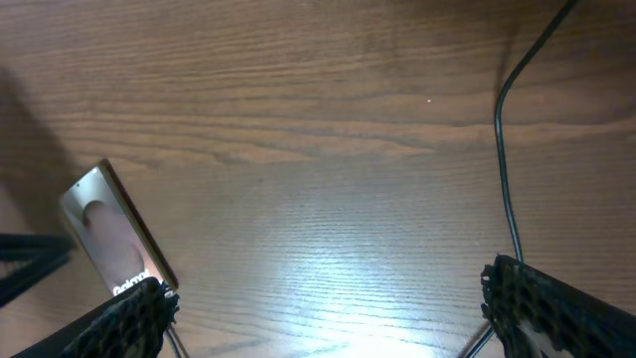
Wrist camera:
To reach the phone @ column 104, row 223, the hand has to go left.
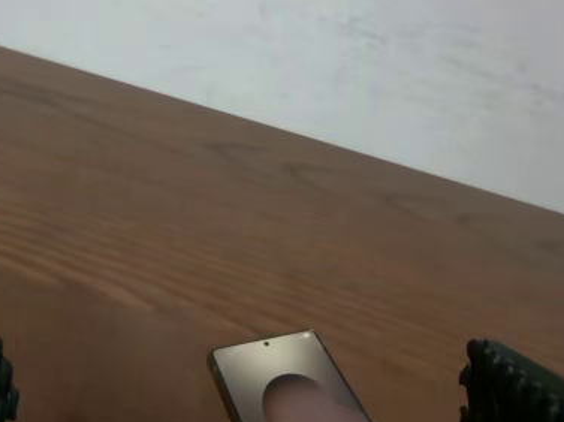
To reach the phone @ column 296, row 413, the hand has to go right.
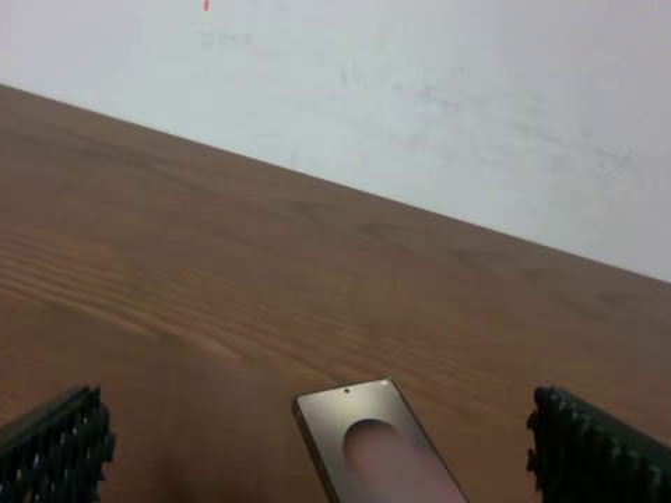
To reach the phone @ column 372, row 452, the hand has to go right.
